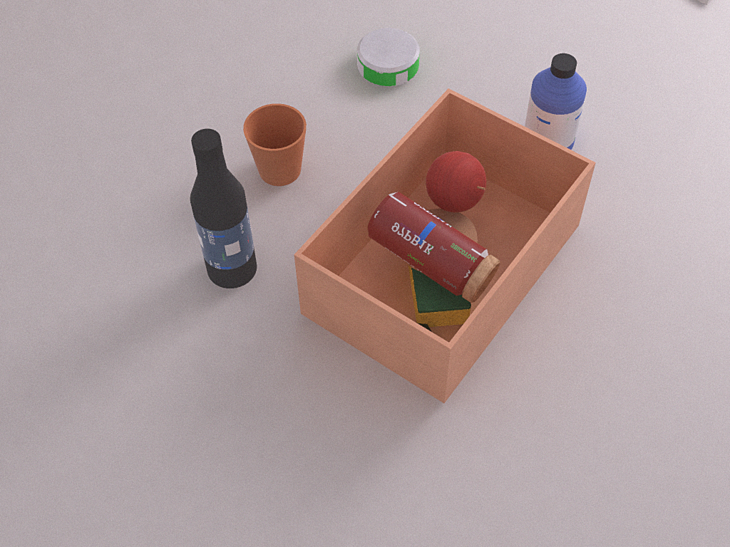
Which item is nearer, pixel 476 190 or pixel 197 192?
pixel 197 192

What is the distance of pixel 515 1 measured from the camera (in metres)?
1.508

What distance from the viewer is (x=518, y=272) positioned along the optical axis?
1130 millimetres

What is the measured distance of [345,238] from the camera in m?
1.196

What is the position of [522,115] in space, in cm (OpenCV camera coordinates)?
(20.9, -21.0, 138.2)

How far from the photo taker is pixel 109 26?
148.5 centimetres

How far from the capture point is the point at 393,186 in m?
1.243

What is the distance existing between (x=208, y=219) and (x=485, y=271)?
0.997 ft

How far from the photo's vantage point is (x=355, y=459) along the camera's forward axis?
3.637ft

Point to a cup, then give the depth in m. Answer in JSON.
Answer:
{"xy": [276, 134], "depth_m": 1.321}

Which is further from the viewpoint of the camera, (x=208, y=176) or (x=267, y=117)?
(x=267, y=117)

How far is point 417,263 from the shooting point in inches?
44.90

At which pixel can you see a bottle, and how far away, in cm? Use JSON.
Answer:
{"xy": [221, 215], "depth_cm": 111.6}

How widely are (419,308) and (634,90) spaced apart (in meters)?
0.482

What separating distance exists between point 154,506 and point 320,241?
330 mm

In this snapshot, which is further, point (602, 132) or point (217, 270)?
point (602, 132)

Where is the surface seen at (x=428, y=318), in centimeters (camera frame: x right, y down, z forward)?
(7.2, 5.0, 117.7)

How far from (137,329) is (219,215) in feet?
0.612

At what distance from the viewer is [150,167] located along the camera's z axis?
133.8 centimetres
